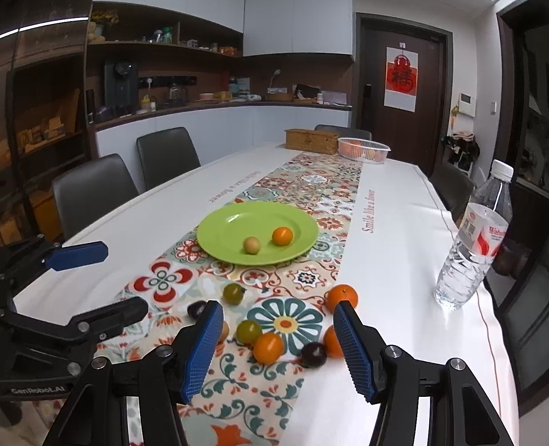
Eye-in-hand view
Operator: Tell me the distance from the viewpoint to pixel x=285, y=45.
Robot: approx. 1.65 metres
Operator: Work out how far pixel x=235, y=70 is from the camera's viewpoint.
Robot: approx. 2.17 metres
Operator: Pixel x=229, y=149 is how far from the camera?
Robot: approx. 1.82 metres
